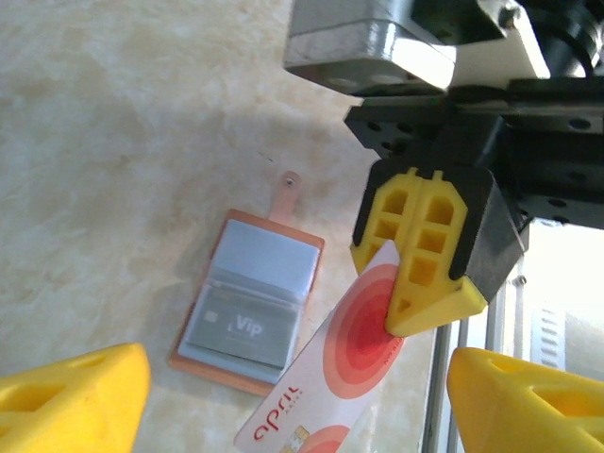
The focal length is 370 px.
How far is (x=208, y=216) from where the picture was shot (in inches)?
14.82

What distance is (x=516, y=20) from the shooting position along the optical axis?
0.350 ft

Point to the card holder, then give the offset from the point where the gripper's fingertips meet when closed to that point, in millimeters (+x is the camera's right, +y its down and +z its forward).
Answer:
(250, 302), offset (-42, 33, 248)

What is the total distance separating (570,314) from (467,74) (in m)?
0.392

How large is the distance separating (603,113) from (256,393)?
29.9 centimetres

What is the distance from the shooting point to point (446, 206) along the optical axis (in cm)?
13.5

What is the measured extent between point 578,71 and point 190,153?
1.114ft

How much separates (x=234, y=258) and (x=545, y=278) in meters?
0.346

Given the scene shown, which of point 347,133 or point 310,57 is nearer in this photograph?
point 310,57

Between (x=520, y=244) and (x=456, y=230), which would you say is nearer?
(x=456, y=230)

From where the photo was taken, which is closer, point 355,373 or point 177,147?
point 355,373

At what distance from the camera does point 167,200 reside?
376 mm

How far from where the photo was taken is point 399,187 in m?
0.147

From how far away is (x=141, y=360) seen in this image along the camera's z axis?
91 mm

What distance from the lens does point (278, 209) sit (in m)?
0.392

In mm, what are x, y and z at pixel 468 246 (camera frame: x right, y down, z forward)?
(59, 6, 126)

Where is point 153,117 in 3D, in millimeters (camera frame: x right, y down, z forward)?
(-157, -124, 408)

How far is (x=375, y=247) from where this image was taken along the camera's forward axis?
154 mm

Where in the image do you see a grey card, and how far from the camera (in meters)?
(236, 326), 0.332 meters
